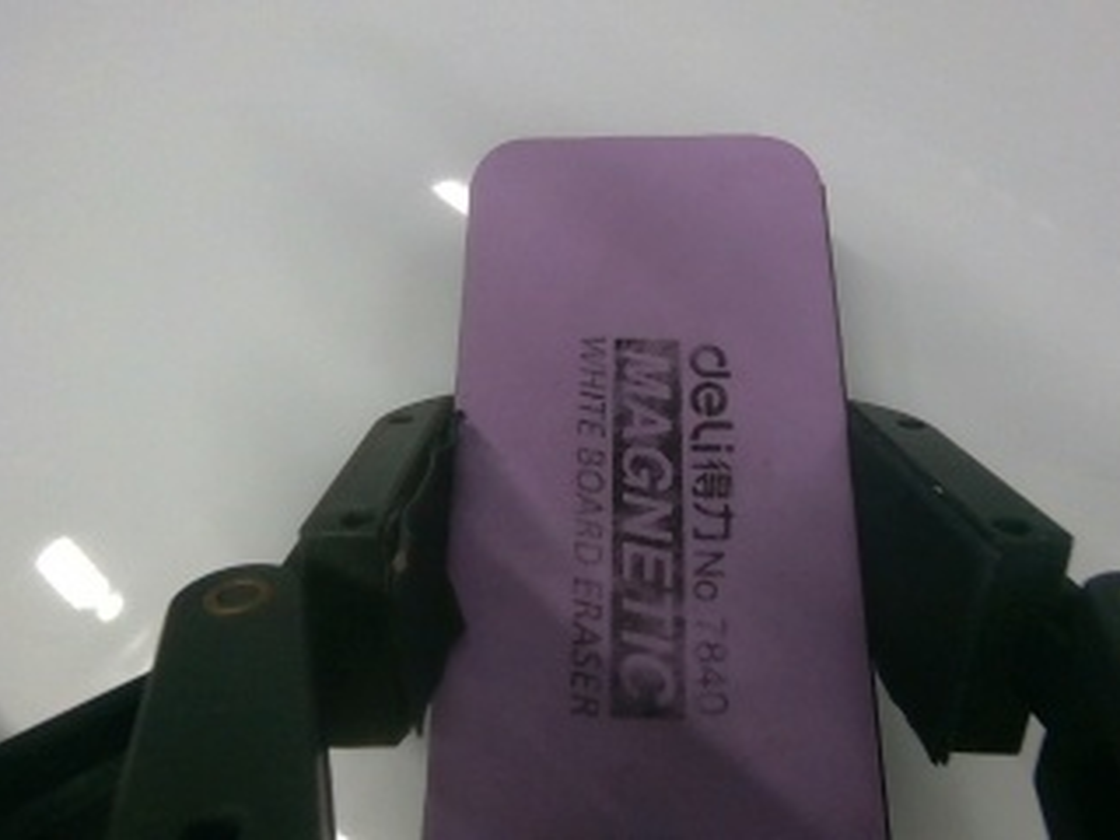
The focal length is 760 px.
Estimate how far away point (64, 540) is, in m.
0.125
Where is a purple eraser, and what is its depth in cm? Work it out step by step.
Location: (656, 708)
Edges: (456, 488), (848, 488)
Span in the image = 848 − 456 = 392 px
Actual span ≈ 4.3 cm
Depth = focal length × actual span / span in the image = 760 × 4.3 / 392 = 8.3 cm
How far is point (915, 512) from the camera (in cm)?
7.4
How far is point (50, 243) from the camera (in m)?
0.143
